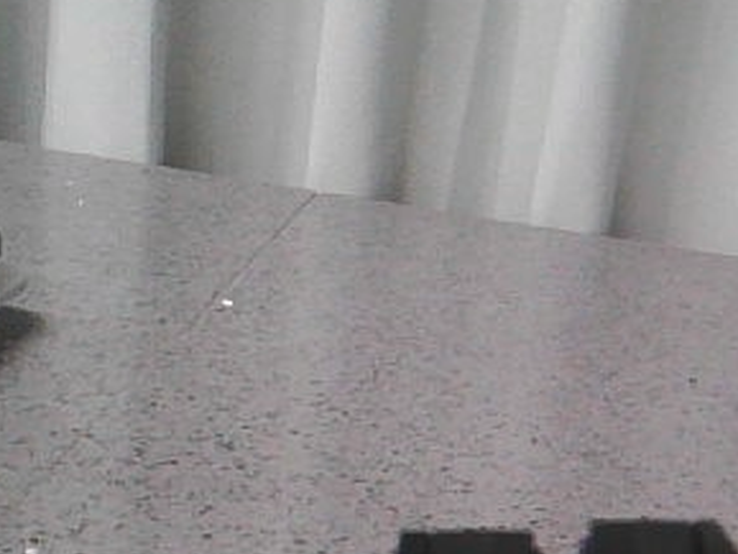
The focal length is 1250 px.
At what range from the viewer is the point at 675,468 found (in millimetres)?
428

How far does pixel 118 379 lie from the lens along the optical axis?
1.468 ft

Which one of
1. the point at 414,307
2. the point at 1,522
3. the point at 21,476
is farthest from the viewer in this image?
the point at 414,307

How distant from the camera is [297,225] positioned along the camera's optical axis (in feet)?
2.136

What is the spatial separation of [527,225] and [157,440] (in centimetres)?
34.9

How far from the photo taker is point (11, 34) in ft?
2.506

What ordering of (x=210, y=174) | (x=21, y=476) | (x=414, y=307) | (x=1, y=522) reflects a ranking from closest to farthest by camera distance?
(x=1, y=522) → (x=21, y=476) → (x=414, y=307) → (x=210, y=174)

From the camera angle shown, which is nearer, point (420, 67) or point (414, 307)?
point (414, 307)

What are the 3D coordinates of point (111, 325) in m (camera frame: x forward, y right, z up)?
(0.495, -0.097, -0.018)

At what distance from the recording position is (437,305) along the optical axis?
0.561 meters

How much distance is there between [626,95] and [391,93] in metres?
0.133

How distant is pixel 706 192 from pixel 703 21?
9.7 centimetres

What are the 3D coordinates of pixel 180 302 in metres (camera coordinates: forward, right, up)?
(0.527, -0.076, -0.010)

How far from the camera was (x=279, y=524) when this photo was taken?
36.7 centimetres

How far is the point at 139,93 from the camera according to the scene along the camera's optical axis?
727 mm

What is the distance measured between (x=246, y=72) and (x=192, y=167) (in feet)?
0.208

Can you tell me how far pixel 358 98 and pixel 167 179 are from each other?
114 millimetres

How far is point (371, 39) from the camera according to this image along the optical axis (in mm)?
701

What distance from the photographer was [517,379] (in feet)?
1.599

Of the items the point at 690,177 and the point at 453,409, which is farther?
the point at 690,177

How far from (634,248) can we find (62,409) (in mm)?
368

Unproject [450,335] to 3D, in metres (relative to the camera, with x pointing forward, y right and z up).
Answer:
(0.525, 0.034, -0.025)

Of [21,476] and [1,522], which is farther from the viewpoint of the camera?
[21,476]
